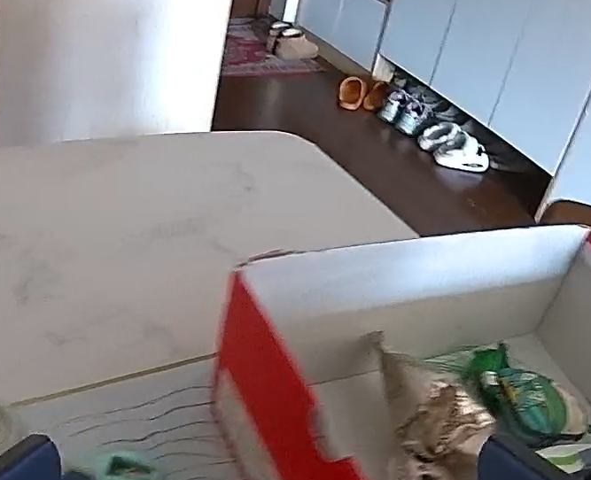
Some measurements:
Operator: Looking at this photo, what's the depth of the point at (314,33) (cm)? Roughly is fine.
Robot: 305
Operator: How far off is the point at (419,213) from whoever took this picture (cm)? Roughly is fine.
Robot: 214
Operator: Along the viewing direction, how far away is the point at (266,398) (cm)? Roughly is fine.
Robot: 31
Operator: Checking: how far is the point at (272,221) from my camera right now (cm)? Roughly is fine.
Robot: 56
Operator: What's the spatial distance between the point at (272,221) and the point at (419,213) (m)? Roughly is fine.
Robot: 1.63
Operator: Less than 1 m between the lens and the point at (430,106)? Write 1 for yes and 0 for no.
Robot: 0
